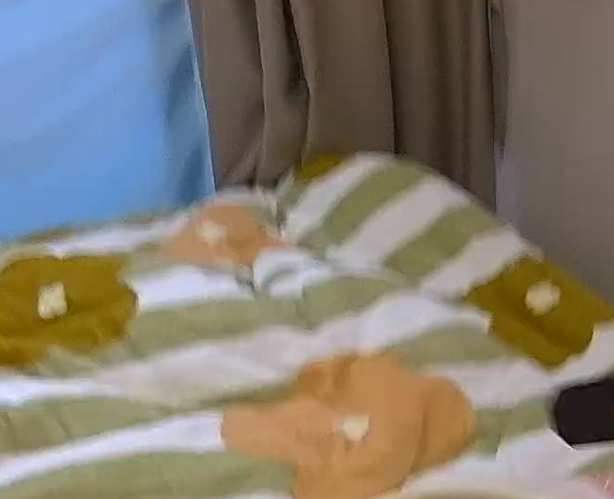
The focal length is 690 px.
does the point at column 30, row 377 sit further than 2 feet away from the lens Yes.
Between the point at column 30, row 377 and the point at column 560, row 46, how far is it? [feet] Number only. 3.6
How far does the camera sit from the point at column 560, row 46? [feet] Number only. 4.1
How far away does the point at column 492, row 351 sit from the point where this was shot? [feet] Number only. 2.8
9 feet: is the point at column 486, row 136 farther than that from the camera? No.
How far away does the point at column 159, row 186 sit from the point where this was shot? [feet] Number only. 5.0
